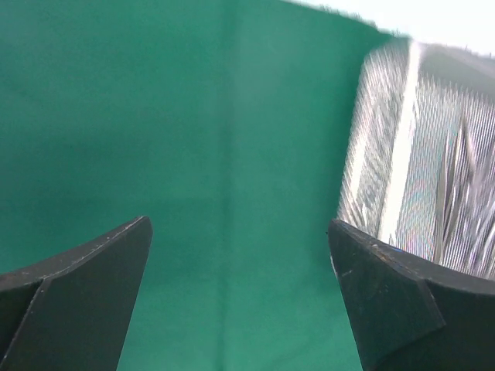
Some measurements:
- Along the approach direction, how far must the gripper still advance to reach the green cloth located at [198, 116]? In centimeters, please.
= 12.5
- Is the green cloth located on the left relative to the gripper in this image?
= Yes
